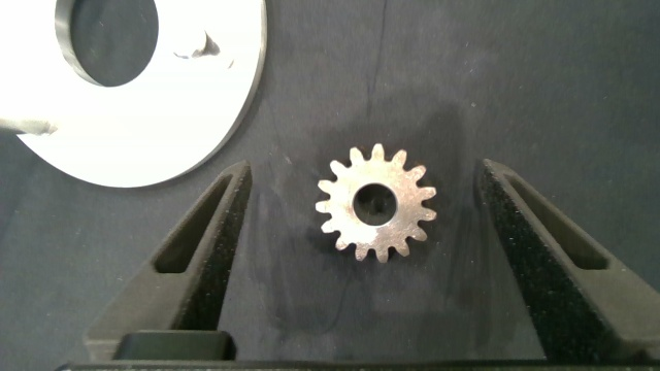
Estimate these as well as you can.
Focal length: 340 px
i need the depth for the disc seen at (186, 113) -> ~14.4 centimeters.
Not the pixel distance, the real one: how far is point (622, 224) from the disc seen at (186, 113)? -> ~18.2 centimeters.
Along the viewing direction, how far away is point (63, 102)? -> ~15.1 centimeters.
